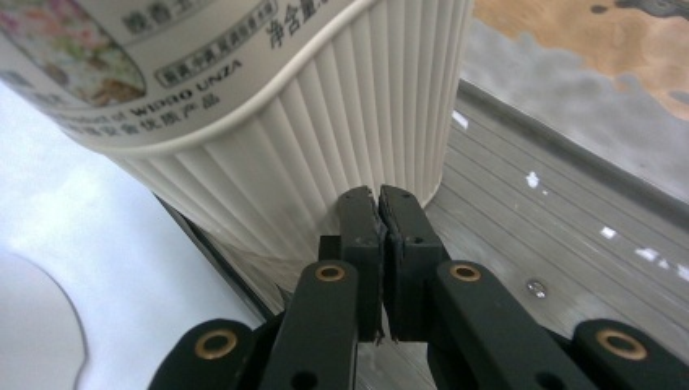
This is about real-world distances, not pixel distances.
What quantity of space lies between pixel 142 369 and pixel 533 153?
0.677ft

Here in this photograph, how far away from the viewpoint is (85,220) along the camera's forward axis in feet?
0.633

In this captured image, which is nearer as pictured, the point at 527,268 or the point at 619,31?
the point at 619,31

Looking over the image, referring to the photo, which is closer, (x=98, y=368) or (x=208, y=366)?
(x=208, y=366)

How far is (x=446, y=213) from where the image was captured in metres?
0.165

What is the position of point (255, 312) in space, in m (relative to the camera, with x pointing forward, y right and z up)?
(0.157, -0.039, -0.053)

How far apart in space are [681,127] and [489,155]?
0.070 m

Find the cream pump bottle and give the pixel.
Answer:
(325, 138)

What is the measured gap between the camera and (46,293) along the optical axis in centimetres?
17.6

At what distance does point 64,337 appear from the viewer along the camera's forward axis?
0.164m

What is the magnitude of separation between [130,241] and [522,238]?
192 mm

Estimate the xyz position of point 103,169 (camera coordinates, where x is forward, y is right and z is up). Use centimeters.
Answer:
(20.8, -14.3, 1.5)

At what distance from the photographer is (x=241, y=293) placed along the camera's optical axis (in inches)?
6.40

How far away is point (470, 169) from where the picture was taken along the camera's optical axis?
0.569ft

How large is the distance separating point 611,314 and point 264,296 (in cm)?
14.3

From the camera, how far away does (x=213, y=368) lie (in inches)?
2.05

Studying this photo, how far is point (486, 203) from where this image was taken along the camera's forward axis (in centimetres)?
16.5

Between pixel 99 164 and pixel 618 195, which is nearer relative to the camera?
pixel 618 195
